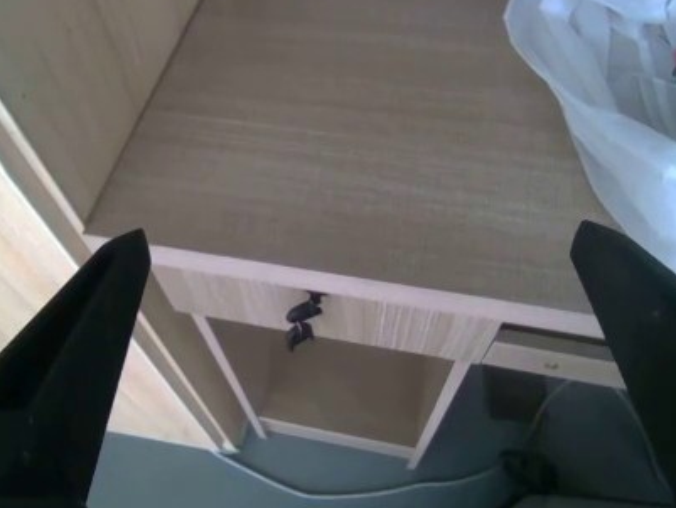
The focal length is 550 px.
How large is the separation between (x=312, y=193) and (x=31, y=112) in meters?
0.188

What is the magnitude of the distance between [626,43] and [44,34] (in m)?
0.447

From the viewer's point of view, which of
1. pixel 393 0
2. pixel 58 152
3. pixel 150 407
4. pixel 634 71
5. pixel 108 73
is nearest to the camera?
pixel 58 152

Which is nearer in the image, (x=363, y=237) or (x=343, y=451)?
(x=363, y=237)

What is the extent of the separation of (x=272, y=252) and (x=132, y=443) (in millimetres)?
747

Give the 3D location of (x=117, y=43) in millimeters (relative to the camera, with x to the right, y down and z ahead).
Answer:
(-162, -154, 396)

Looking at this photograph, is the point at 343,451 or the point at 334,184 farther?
the point at 343,451

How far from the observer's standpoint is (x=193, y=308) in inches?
18.98

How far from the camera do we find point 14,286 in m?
0.448

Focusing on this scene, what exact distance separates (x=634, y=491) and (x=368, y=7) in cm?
86.0

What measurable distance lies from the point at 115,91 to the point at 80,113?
5.0cm

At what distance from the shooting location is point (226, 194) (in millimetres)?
401

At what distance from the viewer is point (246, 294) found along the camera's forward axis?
0.432 metres

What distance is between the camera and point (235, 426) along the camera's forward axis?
34.71 inches

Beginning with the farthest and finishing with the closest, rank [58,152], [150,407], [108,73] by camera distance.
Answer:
[150,407] > [108,73] > [58,152]

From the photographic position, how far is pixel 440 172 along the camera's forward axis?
41.4 cm

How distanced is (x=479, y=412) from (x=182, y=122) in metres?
0.768

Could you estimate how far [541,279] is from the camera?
0.364m

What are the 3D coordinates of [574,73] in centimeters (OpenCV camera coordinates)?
(17.4, -13.3, 42.1)

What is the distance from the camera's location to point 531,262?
372 mm

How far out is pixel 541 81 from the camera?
46.7 centimetres

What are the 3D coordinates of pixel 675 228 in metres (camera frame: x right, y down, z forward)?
(0.192, -0.014, 0.326)

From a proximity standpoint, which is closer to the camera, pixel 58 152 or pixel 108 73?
pixel 58 152
